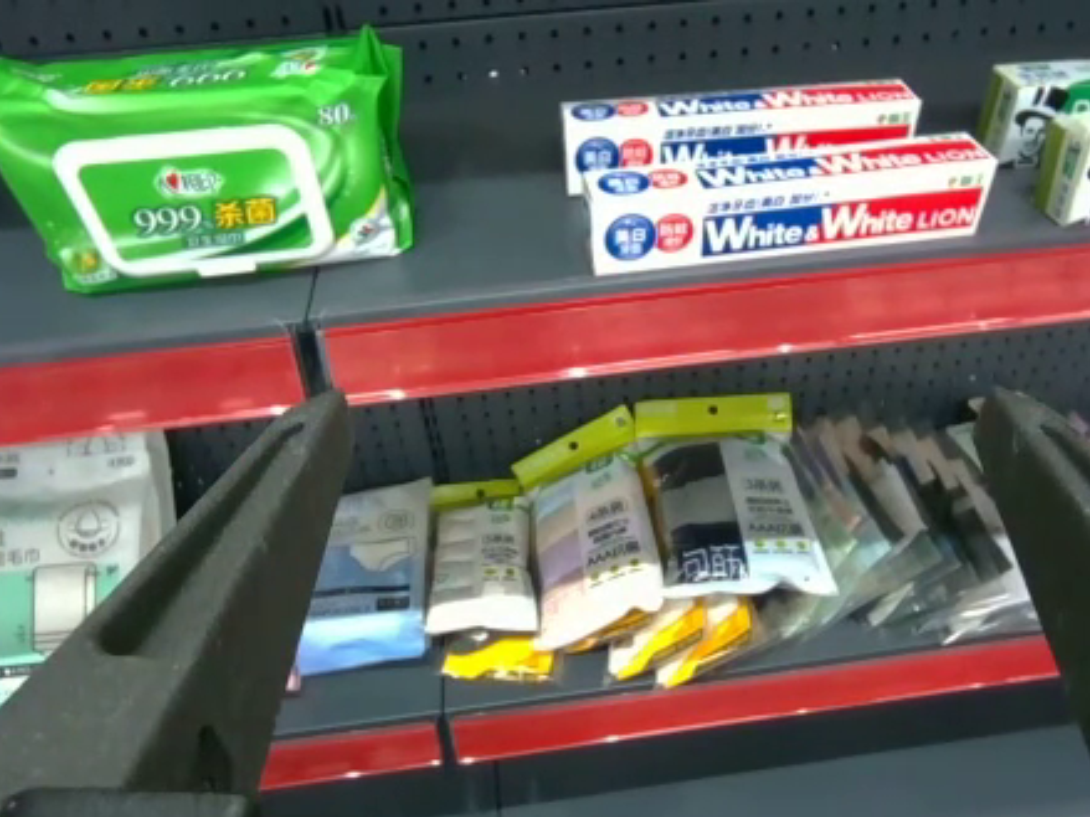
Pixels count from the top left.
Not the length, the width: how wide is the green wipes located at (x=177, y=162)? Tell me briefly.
About 113 millimeters across.

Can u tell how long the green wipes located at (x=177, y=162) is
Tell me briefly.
Around 185 millimeters long.

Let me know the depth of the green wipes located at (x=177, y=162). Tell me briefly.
389 millimeters or so.

